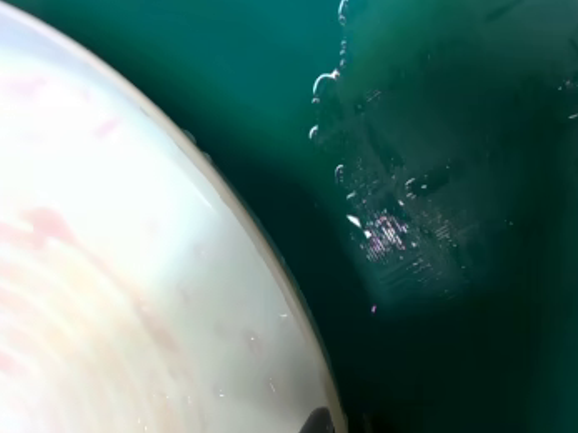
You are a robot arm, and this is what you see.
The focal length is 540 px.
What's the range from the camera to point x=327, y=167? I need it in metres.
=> It's about 0.094 meters away.
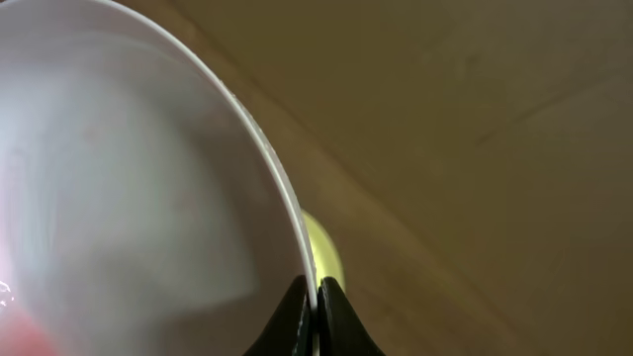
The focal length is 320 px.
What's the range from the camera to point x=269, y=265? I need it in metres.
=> It's about 0.103 meters away.
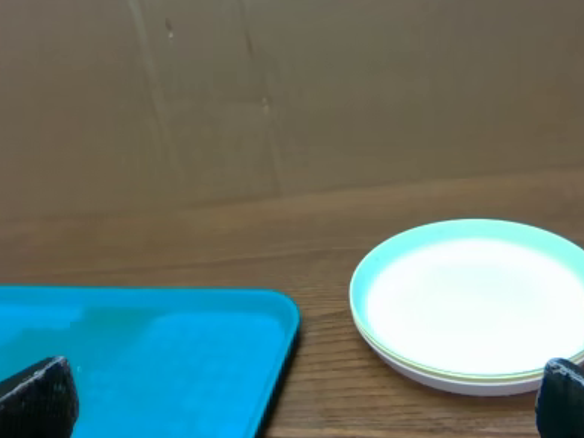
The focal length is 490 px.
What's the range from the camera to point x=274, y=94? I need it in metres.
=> It's about 0.603 meters away.
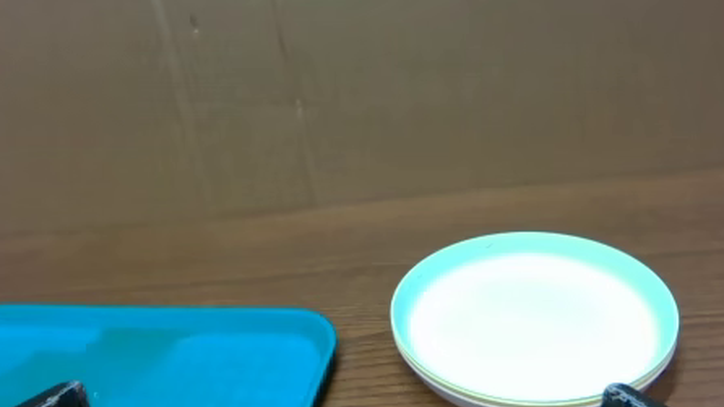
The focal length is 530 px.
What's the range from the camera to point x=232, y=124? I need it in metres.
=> It's about 0.633 meters away.
